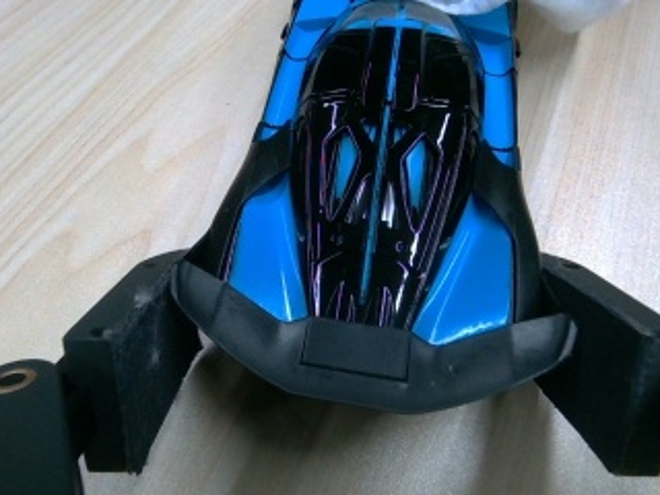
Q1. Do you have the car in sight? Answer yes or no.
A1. Yes.

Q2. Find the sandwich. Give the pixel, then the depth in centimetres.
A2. No sandwich in this image.

